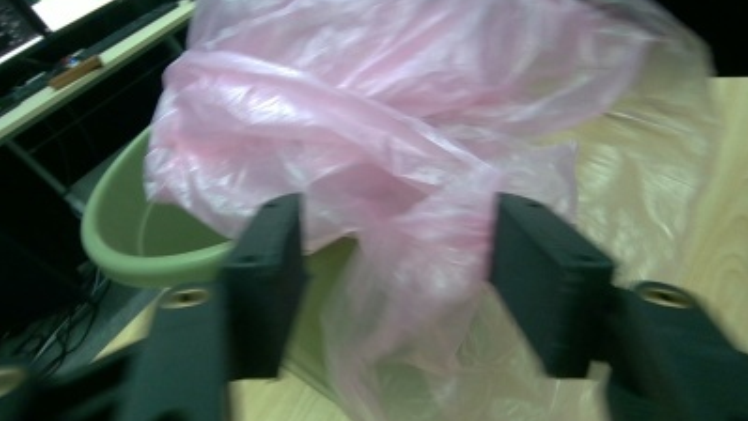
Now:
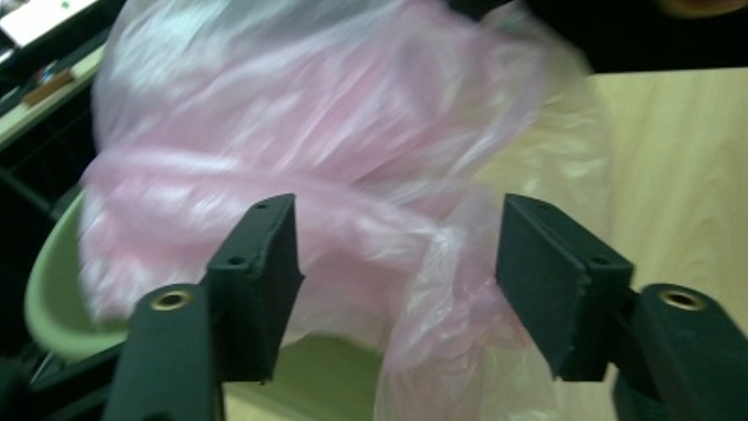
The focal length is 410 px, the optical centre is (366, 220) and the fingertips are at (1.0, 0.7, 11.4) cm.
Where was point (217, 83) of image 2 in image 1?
[297, 2]
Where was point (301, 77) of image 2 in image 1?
[373, 12]
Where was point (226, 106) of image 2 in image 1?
[300, 25]
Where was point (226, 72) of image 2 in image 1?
out of view
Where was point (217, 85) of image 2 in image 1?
[296, 4]
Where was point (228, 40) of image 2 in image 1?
out of view
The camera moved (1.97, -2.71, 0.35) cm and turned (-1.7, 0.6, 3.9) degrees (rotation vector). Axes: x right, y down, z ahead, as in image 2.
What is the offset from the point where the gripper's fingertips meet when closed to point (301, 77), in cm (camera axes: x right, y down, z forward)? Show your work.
In image 1: (373, 12)
Lens distortion: small
With the camera's turn undone = (373, 12) rotated by (1.7, -0.6, -3.9) degrees = (354, -3)
Disparity in y = -3 - 77 = -80 px
Pixels from centre = -3 - 220 = -223 px
Depth = (focal length * move down - pixels from centre * move ahead) / disparity = (410 * (-2.71) - (-223) * 0.35) / (-80) = (-1111.1 - (-78.05)) / (-80) = -1033.05 / (-80) = 12.9 cm
Right of the camera = (x - centre x) * depth / focal length = (301 - 366) * 12.9 / 410 = -2.0 cm
Down from the camera = (y - centre y) * depth / focal length = (77 - 220) * 12.9 / 410 = -4.5 cm
Offset = (right, down, depth) - fingertips = (-2.0, -4.5, 12.9) - (1.0, 0.7, 11.4) = (-3.0, -5.2, 1.5) cm
Between the fingers? no
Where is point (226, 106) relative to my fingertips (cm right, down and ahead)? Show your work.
In image 1: (300, 25)
Lens distortion: small
With the camera's turn undone = (300, 25) rotated by (1.7, -0.6, -3.9) degrees = (281, 15)
Disparity in y = 15 - 106 = -91 px
Pixels from centre = 15 - 220 = -205 px
Depth = (focal length * move down - pixels from centre * move ahead) / disparity = (410 * (-2.71) - (-205) * 0.35) / (-91) = (-1111.1 - (-71.75)) / (-91) = -1039.35 / (-91) = 11.4 cm
Right of the camera = (x - centre x) * depth / focal length = (226 - 366) * 11.4 / 410 = -3.9 cm
Down from the camera = (y - centre y) * depth / focal length = (106 - 220) * 11.4 / 410 = -3.2 cm
Offset = (right, down, depth) - fingertips = (-3.9, -3.2, 11.4) - (1.0, 0.7, 11.4) = (-4.9, -3.9, 0.0) cm
Between the fingers? no
